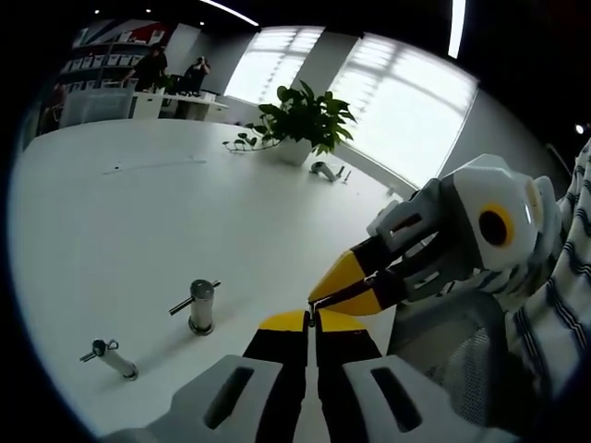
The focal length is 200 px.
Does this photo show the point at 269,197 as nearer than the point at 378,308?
No

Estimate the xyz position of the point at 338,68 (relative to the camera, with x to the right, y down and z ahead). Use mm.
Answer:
(403, -2128, 2006)

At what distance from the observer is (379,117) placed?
2020mm

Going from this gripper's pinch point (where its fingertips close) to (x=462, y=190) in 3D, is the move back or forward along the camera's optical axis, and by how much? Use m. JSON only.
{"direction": "back", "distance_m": 0.022}

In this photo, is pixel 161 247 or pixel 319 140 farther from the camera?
pixel 319 140

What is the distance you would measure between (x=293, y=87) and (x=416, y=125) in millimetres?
1819

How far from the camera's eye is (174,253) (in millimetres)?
207

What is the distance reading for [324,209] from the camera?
55.1 cm

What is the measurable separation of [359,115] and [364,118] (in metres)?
0.07

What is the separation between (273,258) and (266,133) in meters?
0.56

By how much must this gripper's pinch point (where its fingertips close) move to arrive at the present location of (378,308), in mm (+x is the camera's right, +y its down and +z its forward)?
(46, 0, 8)

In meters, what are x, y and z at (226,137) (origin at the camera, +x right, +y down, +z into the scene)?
(-0.372, -0.404, 0.772)

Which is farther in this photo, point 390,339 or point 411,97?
point 411,97

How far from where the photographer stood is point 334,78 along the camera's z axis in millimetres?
2075

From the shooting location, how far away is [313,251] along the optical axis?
1.159 feet

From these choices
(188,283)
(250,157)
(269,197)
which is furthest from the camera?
(250,157)

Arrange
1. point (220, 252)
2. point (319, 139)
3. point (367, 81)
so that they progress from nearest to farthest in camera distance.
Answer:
point (220, 252)
point (319, 139)
point (367, 81)

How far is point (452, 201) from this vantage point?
0.11 metres

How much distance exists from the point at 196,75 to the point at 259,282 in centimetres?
392.2

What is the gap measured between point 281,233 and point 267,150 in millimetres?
614

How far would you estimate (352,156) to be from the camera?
2.26 metres

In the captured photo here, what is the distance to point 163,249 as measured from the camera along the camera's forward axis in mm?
200

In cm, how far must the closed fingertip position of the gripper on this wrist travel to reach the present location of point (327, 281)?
2.7

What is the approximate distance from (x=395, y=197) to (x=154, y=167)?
1.57 metres

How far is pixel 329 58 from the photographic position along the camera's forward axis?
6.585ft

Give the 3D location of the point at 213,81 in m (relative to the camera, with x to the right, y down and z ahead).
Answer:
(-2.110, -3.208, 3.099)

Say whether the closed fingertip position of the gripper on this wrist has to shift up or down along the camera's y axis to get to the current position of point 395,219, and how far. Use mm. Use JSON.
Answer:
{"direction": "up", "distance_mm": 63}
